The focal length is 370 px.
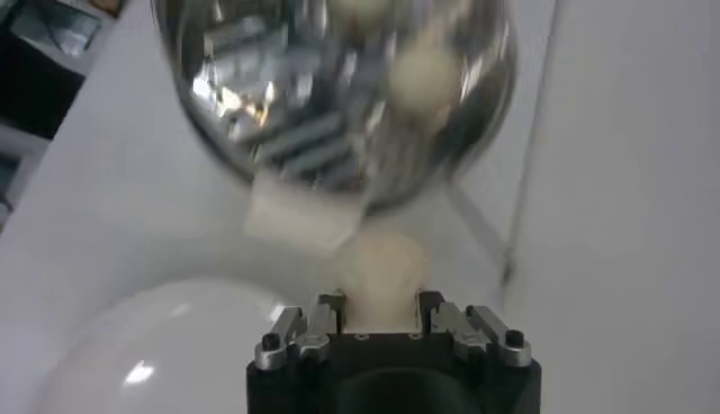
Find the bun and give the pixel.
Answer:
(381, 276)

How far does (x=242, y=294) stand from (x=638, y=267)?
620 millimetres

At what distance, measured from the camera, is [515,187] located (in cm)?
56.7

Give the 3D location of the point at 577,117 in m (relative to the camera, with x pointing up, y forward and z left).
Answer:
(0.162, 0.619, -0.362)

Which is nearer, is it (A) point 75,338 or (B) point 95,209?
(A) point 75,338

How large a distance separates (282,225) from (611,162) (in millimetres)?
607

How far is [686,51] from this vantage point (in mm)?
726

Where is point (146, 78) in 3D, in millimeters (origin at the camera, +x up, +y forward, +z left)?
(166, 450, 265)

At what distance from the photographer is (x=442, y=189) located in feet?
1.750

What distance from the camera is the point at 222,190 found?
0.451m

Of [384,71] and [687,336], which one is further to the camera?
[687,336]

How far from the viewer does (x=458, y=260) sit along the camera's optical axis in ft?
1.713

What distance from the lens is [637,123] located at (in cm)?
65.8

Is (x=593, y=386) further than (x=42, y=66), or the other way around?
(x=42, y=66)

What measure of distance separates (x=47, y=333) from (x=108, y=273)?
78 millimetres

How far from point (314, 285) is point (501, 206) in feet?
0.985

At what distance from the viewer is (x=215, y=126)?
312 mm

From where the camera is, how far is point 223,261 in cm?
43.7
